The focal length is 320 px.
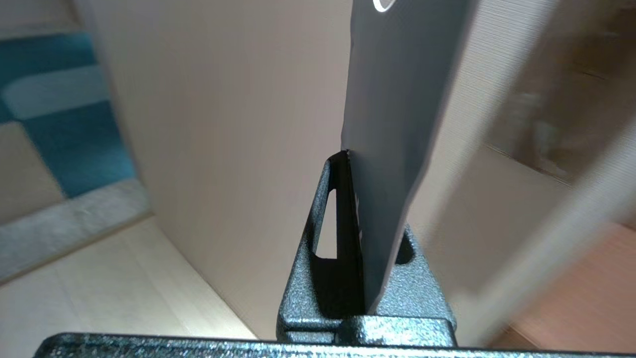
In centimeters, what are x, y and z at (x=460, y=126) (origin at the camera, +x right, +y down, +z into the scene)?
(11.7, -4.4, 26.9)

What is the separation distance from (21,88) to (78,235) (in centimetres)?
121.1

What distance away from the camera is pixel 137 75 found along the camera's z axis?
68.3cm

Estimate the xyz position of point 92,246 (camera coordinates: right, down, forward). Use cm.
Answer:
(-75.2, 22.1, 105.5)

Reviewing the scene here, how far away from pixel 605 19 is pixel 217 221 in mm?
695

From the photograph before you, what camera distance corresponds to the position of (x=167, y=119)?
67.6 cm

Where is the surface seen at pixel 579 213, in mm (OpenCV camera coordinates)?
(193, 25, 238)

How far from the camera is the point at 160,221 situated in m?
1.084

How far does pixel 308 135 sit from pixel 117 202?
1107 millimetres

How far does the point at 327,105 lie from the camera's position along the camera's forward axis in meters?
0.358

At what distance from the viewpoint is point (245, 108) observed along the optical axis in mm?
466

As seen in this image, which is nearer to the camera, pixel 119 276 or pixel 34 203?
pixel 119 276

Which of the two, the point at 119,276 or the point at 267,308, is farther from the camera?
the point at 119,276

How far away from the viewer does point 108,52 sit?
2.440 feet

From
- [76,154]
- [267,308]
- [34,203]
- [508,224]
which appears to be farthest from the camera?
[76,154]

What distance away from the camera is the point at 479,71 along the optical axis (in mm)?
241

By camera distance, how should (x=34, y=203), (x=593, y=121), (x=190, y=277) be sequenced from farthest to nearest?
(x=34, y=203) > (x=190, y=277) > (x=593, y=121)

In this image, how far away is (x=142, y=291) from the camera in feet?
3.177

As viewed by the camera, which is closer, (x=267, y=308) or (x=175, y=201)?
(x=267, y=308)

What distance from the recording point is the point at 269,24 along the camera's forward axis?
0.363 meters

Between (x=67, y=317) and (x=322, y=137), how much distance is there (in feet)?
3.203

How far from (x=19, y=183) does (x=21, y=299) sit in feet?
1.855

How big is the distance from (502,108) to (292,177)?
11.25 inches
